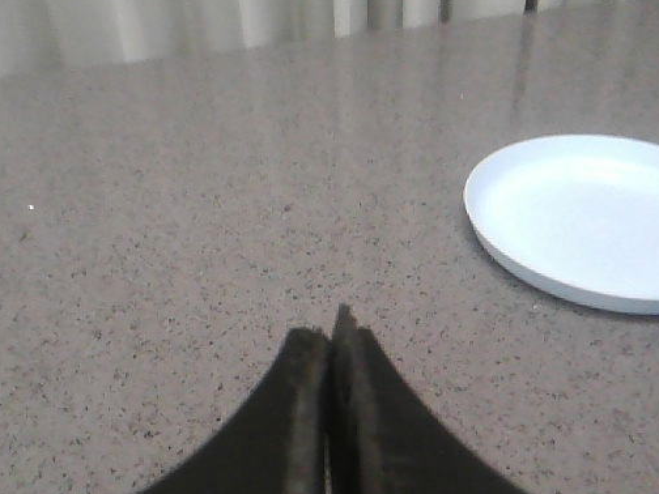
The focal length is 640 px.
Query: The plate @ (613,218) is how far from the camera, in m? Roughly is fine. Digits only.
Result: 0.42
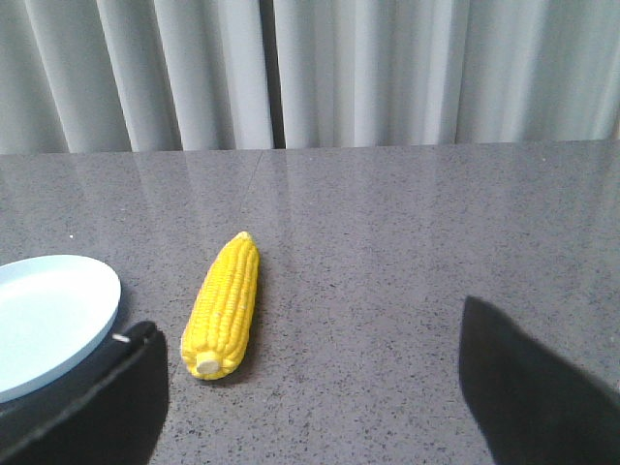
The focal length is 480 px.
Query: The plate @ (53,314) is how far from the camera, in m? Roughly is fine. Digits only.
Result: 0.45
